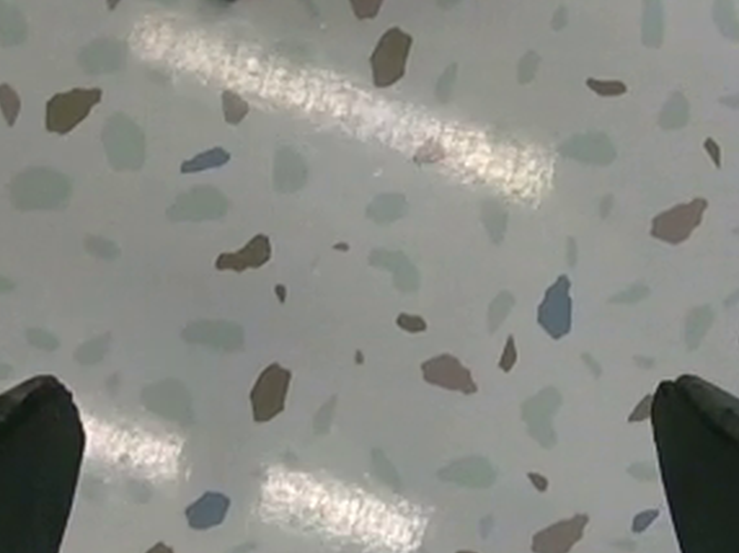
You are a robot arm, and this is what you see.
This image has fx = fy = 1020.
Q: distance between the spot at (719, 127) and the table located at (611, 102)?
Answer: 41 millimetres
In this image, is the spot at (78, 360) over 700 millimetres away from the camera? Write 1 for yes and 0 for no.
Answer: 0
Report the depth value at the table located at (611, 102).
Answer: 351 millimetres
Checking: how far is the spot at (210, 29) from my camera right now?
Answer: 332 millimetres
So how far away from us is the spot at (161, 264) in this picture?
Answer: 338 millimetres
